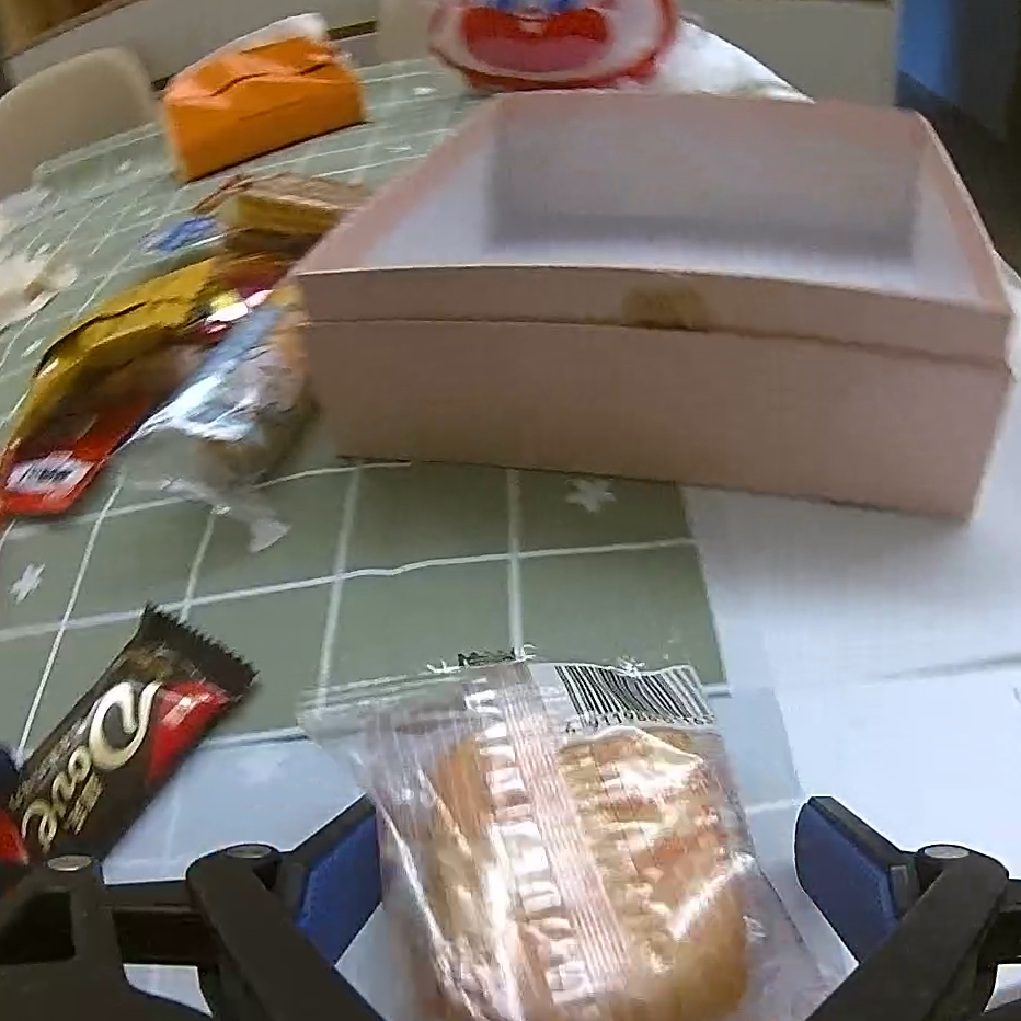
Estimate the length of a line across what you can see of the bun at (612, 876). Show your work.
Actual size ≈ 4.9 cm
Endpoints: (414, 876), (740, 876)
Size in pixels = 740 − 414 = 326 px
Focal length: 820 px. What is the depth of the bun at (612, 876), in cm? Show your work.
Depth = focal length × actual size / size in pixels = 820 × 4.9 / 326 = 12.3 cm
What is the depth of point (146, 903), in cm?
7.8
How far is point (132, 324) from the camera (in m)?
0.269
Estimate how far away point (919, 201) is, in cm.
31.1
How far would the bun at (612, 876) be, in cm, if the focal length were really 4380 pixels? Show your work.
Depth = focal length × actual size / size in pixels = 4380 × 4.9 / 326 = 65.8 cm
